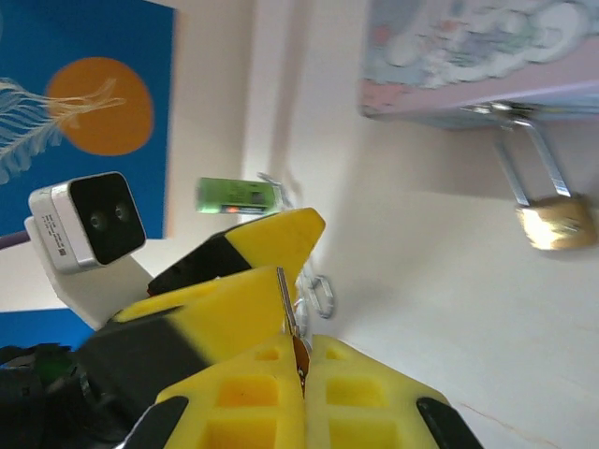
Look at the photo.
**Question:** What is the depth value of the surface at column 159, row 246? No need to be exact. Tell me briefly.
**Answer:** 69 cm from the camera.

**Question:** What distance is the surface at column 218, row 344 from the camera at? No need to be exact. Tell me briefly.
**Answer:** 11 cm or so.

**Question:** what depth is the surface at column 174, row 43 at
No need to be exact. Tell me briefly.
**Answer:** Maybe 66 cm.

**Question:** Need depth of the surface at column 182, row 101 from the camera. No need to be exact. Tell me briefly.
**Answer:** Estimated at 67 cm.

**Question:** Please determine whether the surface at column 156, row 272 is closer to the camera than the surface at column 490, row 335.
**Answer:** Nope.

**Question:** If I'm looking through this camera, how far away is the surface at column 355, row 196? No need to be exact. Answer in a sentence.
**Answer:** Its depth is about 37 cm.

